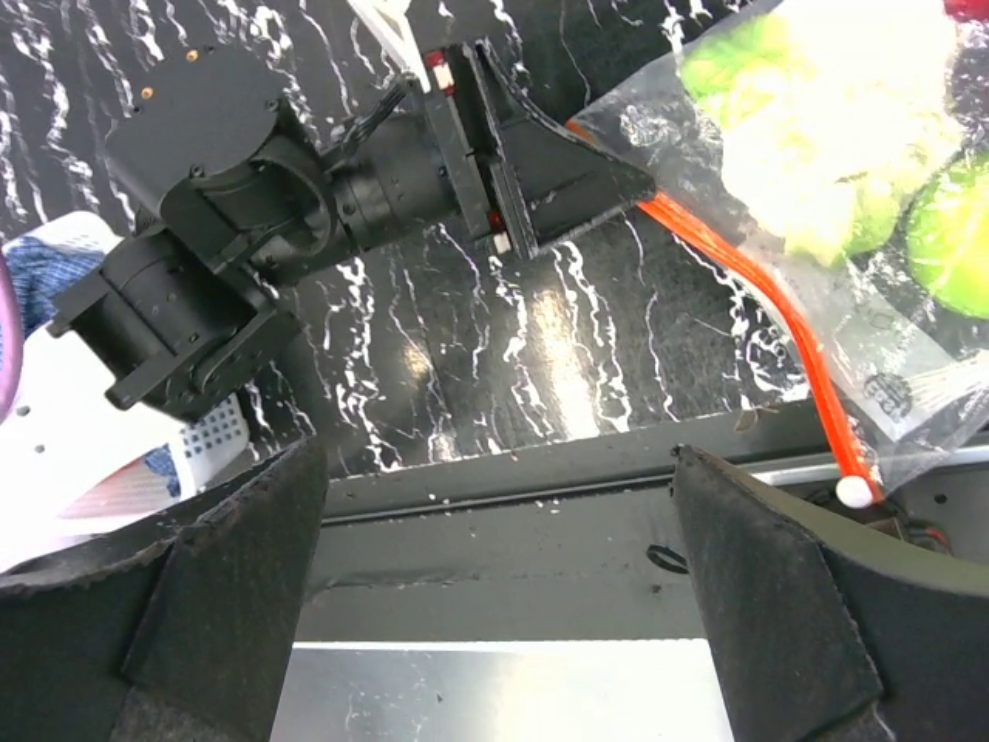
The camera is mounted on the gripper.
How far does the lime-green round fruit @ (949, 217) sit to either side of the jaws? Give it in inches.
8.1 inches to the right
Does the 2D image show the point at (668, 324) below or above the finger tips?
above
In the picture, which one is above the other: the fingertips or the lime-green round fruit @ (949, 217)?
the lime-green round fruit @ (949, 217)
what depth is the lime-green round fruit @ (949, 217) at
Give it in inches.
10.6 inches
